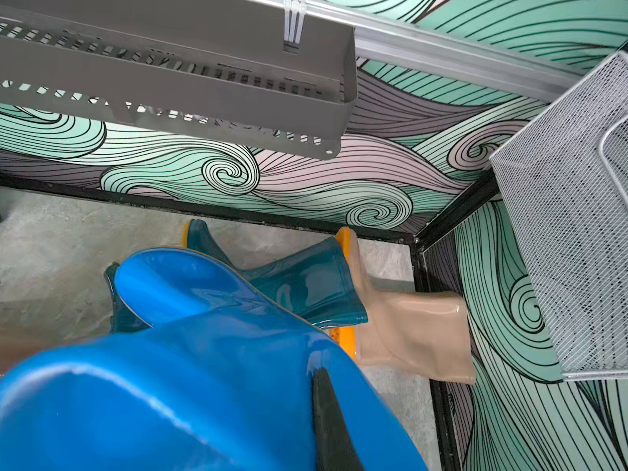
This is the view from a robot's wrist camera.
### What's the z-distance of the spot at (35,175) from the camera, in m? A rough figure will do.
0.54 metres

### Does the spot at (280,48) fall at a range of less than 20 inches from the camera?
yep

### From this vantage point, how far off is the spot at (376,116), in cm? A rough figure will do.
41 centimetres

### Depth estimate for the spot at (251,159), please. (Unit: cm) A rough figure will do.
50 centimetres

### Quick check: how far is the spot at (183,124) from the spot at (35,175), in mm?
565 millimetres

